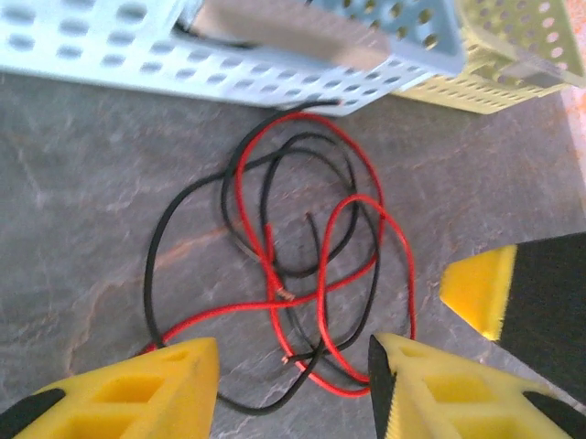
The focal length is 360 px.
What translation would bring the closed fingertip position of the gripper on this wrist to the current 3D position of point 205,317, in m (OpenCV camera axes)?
(-0.039, 0.010, 0.070)

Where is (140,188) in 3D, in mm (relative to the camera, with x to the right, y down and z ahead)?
(-66, -14, 160)

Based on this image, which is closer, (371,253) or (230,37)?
(230,37)

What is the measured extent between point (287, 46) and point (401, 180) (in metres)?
0.170

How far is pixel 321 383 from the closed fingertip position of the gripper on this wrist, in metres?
0.107

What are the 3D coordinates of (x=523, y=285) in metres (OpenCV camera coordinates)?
(0.077, 0.022, 0.118)

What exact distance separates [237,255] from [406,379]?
12.3 centimetres

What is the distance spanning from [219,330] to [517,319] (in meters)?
0.120

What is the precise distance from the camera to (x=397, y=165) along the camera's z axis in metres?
0.271

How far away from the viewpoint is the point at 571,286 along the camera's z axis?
109mm

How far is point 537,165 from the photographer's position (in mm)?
430

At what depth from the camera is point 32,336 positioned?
128 mm

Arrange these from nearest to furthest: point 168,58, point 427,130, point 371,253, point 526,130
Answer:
point 168,58, point 371,253, point 427,130, point 526,130

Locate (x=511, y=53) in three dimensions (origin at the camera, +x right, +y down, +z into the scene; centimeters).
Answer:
(13.7, -10.3, 22.0)

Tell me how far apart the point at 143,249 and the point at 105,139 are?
5.0 centimetres

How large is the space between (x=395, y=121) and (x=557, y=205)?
0.303 m

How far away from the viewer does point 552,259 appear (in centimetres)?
11.4

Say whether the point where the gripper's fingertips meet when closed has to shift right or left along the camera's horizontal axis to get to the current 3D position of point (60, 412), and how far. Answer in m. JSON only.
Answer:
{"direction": "left", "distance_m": 0.039}

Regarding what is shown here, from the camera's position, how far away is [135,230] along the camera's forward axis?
0.508 ft

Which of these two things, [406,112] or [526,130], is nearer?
[406,112]

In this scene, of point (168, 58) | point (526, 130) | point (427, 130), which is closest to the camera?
point (168, 58)

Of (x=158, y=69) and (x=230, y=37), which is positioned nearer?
(x=230, y=37)

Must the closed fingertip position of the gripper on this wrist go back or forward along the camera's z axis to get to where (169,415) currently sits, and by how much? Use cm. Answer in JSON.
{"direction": "back", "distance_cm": 3.2}

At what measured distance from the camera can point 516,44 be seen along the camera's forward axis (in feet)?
1.132

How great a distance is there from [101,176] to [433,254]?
23.0 cm

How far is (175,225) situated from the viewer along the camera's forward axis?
165mm

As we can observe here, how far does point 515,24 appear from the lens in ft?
1.132
